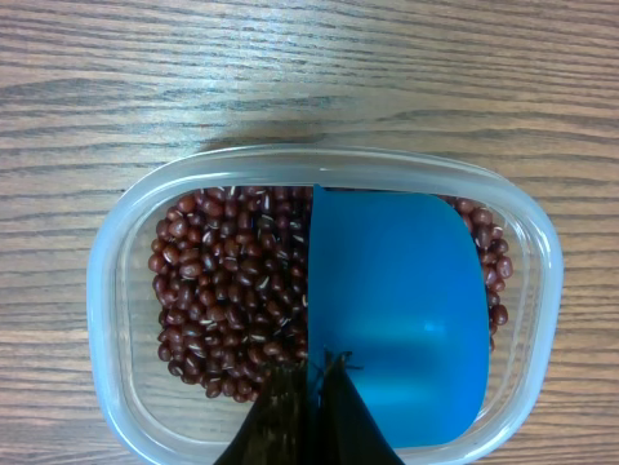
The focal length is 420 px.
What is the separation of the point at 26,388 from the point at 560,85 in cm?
30.5

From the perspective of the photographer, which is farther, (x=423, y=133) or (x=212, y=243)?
(x=423, y=133)

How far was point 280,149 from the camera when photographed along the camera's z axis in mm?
192

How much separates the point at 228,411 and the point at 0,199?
0.499ft

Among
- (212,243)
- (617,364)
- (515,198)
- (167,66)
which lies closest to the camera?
(515,198)

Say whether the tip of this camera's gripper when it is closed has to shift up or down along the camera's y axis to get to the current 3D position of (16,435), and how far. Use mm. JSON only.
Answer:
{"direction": "down", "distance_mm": 72}

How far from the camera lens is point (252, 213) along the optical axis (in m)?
0.153

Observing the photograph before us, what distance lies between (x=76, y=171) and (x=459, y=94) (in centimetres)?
17.9

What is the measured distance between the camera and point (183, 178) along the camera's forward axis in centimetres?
12.4

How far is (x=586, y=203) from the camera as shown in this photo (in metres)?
0.215

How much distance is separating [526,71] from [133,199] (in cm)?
18.3

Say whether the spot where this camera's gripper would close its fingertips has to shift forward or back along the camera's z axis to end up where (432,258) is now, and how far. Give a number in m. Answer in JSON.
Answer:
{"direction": "forward", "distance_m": 0.031}

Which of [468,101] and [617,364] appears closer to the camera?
[468,101]

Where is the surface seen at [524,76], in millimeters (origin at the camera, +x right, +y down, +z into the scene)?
(102, -74, 195)

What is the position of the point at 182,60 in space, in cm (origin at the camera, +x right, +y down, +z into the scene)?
(-5.4, -7.4, 18.0)

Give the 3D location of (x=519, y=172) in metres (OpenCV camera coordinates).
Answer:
(0.106, -0.030, 0.207)

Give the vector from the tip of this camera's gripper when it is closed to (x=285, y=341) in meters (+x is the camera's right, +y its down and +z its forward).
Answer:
(-0.011, 0.007, 0.067)

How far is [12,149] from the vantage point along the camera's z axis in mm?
184

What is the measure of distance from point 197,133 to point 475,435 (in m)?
0.172

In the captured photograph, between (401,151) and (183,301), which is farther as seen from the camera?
(401,151)

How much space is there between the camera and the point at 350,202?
0.434ft

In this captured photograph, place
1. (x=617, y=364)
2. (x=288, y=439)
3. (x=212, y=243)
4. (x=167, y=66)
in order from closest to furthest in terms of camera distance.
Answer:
(x=288, y=439) < (x=212, y=243) < (x=167, y=66) < (x=617, y=364)

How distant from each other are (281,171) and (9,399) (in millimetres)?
199

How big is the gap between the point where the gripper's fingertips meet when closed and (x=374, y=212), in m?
0.057

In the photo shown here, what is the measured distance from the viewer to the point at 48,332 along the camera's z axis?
20.8 cm

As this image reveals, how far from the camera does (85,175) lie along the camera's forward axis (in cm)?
19.0

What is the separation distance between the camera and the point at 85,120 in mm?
184
